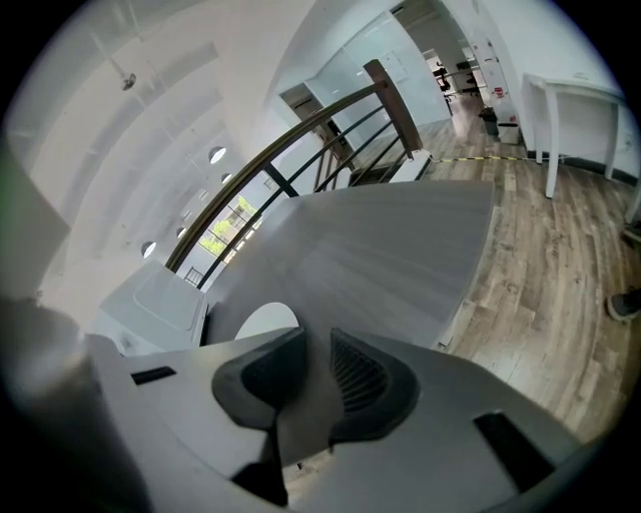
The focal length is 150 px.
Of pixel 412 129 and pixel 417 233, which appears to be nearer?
pixel 417 233

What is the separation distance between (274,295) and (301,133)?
1059 millimetres

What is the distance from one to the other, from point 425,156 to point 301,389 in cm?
224.0

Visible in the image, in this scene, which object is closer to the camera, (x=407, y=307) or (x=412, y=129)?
(x=407, y=307)

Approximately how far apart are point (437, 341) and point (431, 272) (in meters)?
0.057

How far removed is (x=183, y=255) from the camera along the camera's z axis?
70.3cm

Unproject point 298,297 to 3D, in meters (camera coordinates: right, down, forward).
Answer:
(-0.027, 0.056, 0.204)

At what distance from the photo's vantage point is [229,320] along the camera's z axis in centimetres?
30.7

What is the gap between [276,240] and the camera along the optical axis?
41.9 cm

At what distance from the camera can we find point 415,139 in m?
1.341

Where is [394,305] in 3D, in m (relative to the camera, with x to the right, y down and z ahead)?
(0.064, 0.041, 0.117)

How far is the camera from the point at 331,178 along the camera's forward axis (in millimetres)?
1054

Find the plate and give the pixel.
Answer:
[262,322]

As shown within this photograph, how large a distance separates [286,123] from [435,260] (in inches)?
162.98

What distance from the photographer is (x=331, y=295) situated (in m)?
0.170

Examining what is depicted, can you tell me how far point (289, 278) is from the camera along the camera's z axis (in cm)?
25.1

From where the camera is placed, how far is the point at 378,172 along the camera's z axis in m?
2.101

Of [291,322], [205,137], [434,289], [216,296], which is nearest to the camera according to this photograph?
[434,289]
